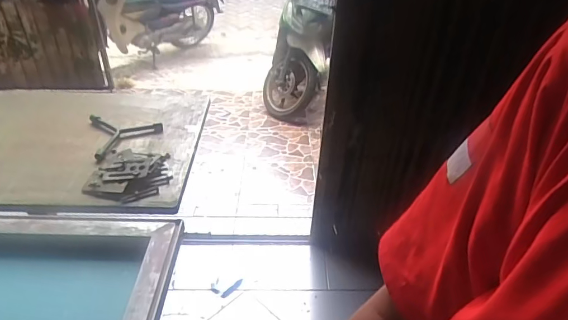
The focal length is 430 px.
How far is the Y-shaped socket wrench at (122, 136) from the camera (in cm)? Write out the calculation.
Opposite edges: (91, 124), (162, 124)
Real size parallel to the image plane ≈ 14.7 cm
Size in pixels = 162 − 91 = 71 px
Distance from the camera = focal length × real size ÷ size in pixels = 430 × 14.7 ÷ 71 = 89.0 cm
